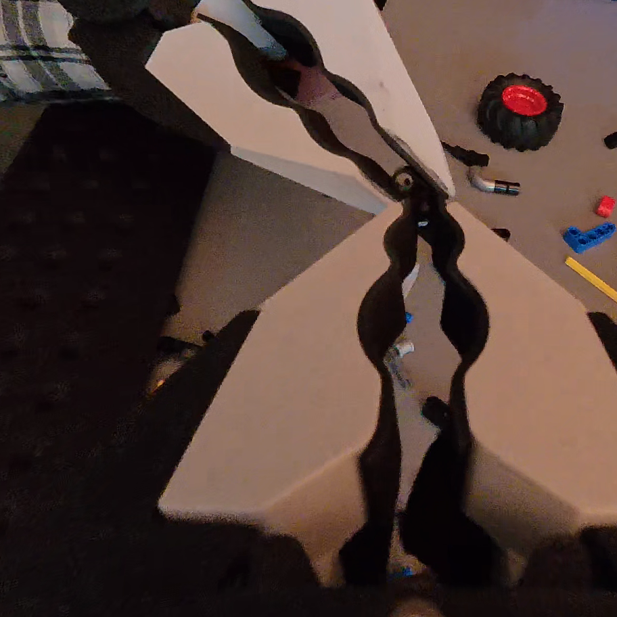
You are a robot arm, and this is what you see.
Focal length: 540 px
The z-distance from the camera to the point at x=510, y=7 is 16.7 inches.
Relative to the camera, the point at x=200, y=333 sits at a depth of 11.0 inches.
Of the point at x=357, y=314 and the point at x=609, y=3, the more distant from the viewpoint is the point at x=609, y=3.
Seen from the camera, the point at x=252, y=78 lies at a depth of 6.7 inches.
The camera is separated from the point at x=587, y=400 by 2.8 inches.
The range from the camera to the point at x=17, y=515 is 8.7 inches.
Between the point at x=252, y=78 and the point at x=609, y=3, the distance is 17.5 inches.
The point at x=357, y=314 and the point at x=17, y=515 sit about 7.0 inches from each other.
